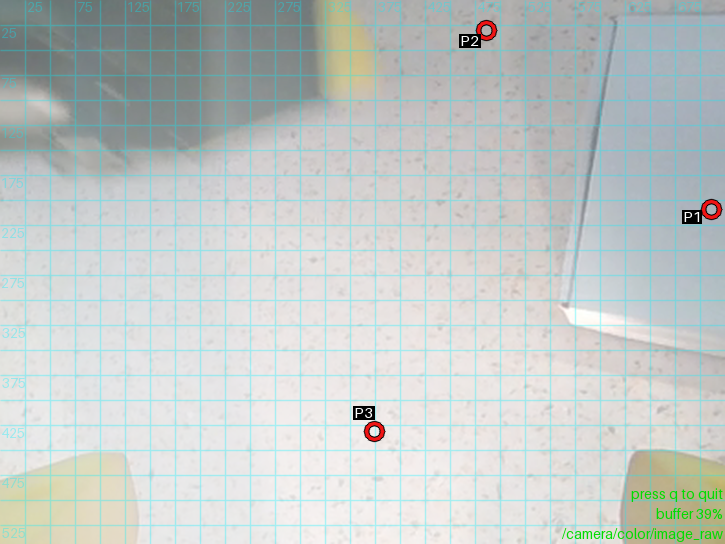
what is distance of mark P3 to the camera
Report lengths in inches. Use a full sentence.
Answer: Mark P3 sits 13.1 in from the camera.
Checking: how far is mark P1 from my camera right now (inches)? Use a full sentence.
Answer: Mark P1 appears at a camera distance of 10.6 in.
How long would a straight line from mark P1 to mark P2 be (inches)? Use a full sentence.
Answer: The distance of mark P1 from mark P2 is about 6.0 in.
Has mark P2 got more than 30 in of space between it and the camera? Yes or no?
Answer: no
